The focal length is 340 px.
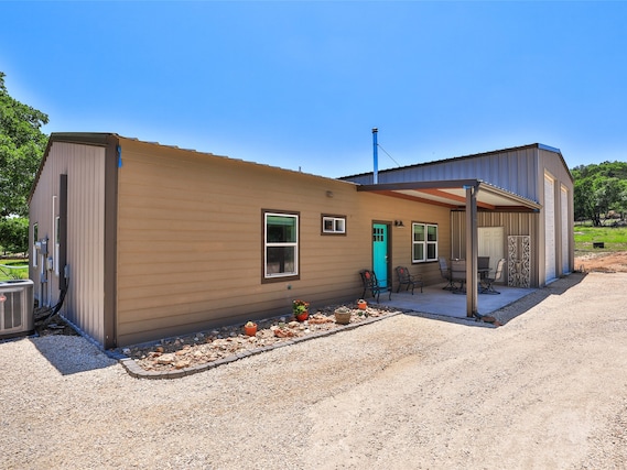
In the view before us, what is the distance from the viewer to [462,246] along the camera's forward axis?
12161mm

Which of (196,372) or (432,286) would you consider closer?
(196,372)

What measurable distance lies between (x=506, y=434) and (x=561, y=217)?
14.7 m

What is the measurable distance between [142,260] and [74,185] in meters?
2.34

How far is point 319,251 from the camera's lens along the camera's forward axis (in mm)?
7355

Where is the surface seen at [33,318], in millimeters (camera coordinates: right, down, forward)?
(-4350, 1303, 5260)

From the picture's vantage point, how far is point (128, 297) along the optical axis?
4532 millimetres

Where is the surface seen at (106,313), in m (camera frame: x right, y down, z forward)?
(-2.68, 1.01, 4.38)

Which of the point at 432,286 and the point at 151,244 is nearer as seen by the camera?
the point at 151,244

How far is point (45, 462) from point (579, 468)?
3.51 m

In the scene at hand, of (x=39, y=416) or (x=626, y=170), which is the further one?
(x=626, y=170)

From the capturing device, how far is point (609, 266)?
15.8 meters

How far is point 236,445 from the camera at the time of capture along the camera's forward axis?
2.46m

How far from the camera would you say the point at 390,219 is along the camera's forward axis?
370 inches

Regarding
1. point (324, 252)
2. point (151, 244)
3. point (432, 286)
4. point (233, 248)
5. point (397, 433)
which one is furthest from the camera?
point (432, 286)

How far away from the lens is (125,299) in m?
4.50

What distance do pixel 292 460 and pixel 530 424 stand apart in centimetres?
198

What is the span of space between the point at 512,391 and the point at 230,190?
4.76 m

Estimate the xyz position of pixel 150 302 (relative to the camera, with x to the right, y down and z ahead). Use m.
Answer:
(-2.29, 0.94, 4.74)

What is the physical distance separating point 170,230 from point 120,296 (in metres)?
1.10

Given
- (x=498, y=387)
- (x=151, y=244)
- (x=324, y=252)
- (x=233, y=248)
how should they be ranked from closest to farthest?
(x=498, y=387) < (x=151, y=244) < (x=233, y=248) < (x=324, y=252)

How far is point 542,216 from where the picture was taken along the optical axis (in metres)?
11.0

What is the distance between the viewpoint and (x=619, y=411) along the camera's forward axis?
2.97 m
